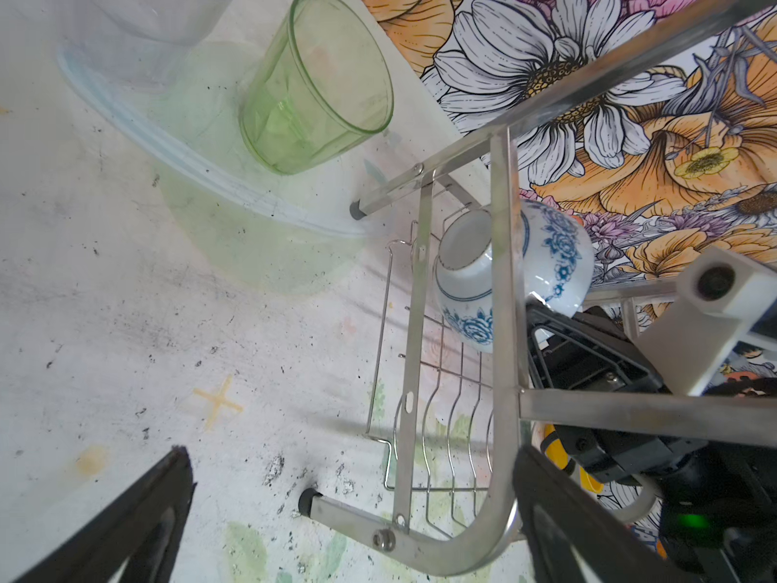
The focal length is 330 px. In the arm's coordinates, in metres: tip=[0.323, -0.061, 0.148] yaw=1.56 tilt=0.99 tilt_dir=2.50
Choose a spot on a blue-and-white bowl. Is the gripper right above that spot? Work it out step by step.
Blue-and-white bowl: pixel (552, 258)
Going straight down, the gripper lands at: (197, 426)
Error right in the picture ≈ 0.157 m
Error up in the picture ≈ 0.092 m
Picture right, in the arm's axes = (cos(yaw), sin(yaw)) = (cos(1.56), sin(1.56)) = (0.011, 1.000)
Picture up, in the arm's axes = (-sin(yaw), cos(yaw)) = (-1.000, 0.011)
Move = error right × picture right + error up × picture up = 0.157 × (0.011, 1.000) + 0.092 × (-1.000, 0.011) = (-0.090, 0.158) m
New position = tip + move = (0.323, -0.061) + (-0.090, 0.158) = (0.233, 0.097) m
Length of the move = √((-0.090)² + 0.158²) = 0.182 m
Lined up (within 0.02 m)? 0.182 ≥ 0.02, so no
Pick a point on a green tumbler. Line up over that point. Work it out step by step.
Green tumbler: pixel (314, 95)
Going straight down, the gripper lands at: (197, 426)
Error right in the picture ≈ 0.014 m
Error up in the picture ≈ 0.163 m
Picture right, in the arm's axes = (cos(yaw), sin(yaw)) = (cos(1.56), sin(1.56)) = (0.011, 1.000)
Picture up, in the arm's axes = (-sin(yaw), cos(yaw)) = (-1.000, 0.011)
Move = error right × picture right + error up × picture up = 0.014 × (0.011, 1.000) + 0.163 × (-1.000, 0.011) = (-0.163, 0.016) m
New position = tip + move = (0.323, -0.061) + (-0.163, 0.016) = (0.160, -0.045) m
Length of the move = √((-0.163)² + 0.016²) = 0.164 m
Lined up to begin with (within 0.02 m)? 0.164 ≥ 0.02, so no
